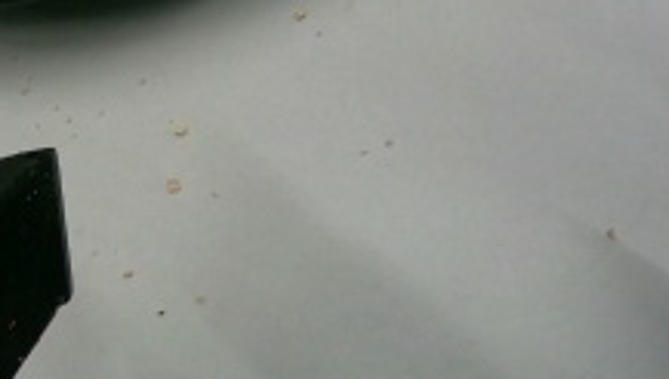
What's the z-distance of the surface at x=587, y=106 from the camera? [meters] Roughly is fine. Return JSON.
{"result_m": 0.13}
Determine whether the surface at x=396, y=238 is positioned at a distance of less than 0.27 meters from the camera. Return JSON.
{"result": true}
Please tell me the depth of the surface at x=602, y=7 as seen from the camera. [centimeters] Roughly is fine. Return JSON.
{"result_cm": 14}
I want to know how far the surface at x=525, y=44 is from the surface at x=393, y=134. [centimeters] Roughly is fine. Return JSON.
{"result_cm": 4}
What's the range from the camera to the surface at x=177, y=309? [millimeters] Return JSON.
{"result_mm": 124}
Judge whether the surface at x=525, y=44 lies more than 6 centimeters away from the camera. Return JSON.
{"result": true}
